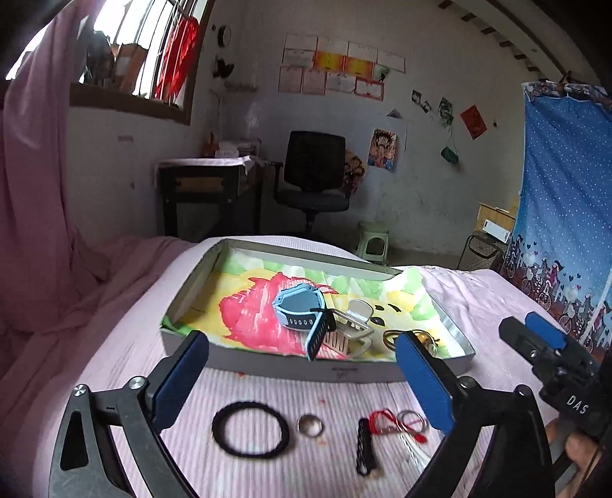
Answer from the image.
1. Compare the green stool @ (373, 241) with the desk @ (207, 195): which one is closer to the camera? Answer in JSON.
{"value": "desk"}
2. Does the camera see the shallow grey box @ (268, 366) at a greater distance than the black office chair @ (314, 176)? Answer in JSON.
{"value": false}
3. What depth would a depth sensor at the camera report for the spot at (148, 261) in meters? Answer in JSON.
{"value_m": 0.59}
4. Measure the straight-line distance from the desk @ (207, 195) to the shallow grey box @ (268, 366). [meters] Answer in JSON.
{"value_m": 0.91}
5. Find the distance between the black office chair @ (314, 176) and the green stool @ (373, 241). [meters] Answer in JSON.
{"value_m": 0.70}
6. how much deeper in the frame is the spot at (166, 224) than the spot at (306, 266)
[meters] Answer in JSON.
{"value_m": 0.52}
